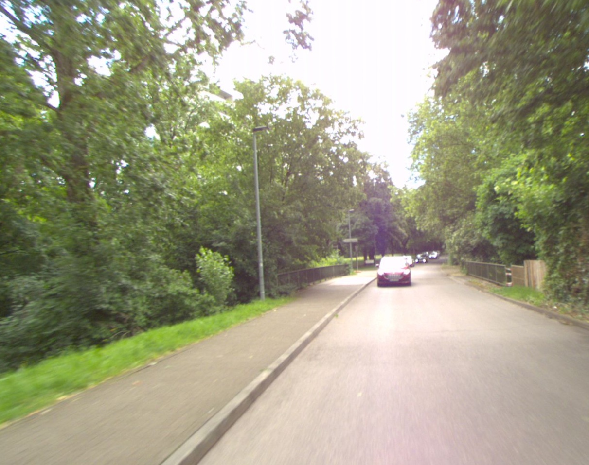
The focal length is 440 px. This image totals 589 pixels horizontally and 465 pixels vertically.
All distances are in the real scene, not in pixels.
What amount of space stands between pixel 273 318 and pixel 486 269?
47.1 feet

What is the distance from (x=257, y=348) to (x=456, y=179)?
32792 millimetres

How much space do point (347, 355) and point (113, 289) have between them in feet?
25.1

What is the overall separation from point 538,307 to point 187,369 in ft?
30.6

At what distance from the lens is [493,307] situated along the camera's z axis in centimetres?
1315

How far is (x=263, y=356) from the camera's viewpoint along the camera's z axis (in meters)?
7.41

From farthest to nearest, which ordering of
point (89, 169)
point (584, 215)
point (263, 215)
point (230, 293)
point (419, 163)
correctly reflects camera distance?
point (419, 163), point (263, 215), point (230, 293), point (89, 169), point (584, 215)

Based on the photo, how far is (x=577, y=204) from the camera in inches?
389

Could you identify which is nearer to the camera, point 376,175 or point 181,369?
point 181,369

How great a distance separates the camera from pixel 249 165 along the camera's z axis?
2558cm

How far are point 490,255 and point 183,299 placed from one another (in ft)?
66.7

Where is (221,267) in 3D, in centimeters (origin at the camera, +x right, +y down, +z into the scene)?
(-228, 120, 1553)

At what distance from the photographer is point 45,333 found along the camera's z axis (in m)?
12.4

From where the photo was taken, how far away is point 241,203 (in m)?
18.4

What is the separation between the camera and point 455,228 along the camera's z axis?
3329cm

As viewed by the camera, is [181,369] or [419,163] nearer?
[181,369]

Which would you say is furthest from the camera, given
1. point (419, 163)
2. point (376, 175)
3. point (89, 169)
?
point (376, 175)

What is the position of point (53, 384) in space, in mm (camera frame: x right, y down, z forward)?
(-2850, 1879, 5995)

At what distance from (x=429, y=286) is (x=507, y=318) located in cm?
1225

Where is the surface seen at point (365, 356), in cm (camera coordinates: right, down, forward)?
(127, 216, 750)

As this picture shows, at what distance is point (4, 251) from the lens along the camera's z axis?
915 inches

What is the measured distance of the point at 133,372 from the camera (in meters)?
6.78

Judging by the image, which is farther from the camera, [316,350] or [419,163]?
[419,163]
